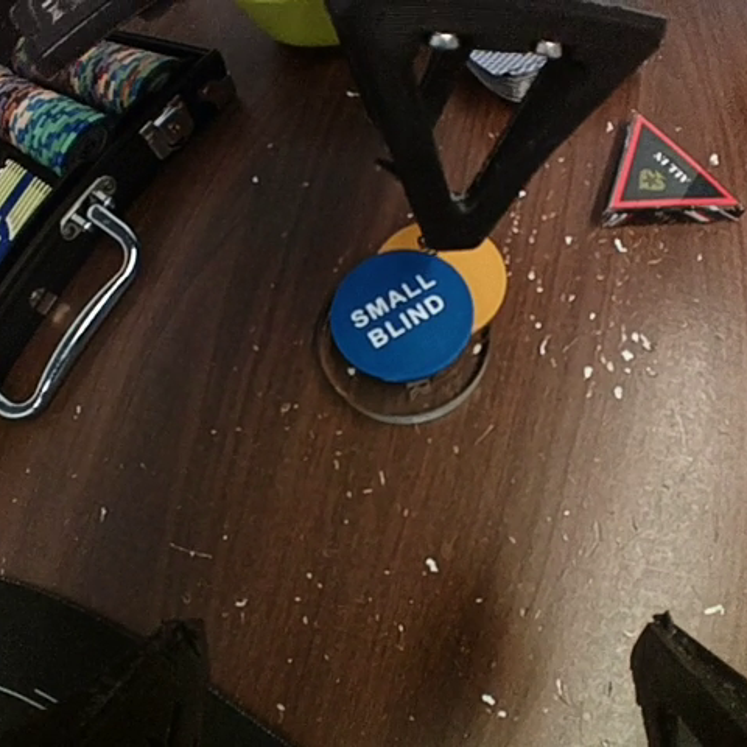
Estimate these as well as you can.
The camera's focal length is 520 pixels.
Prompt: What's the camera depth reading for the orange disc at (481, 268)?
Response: 18.1cm

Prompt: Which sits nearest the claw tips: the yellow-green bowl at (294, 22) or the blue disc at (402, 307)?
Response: the blue disc

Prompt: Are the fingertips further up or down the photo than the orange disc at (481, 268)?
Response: down

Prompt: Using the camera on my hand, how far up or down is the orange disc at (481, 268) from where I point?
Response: up: 4.9cm

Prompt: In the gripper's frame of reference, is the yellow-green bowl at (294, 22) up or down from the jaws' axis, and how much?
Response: up: 16.2cm

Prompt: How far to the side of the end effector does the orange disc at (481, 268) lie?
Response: right: 2.1cm

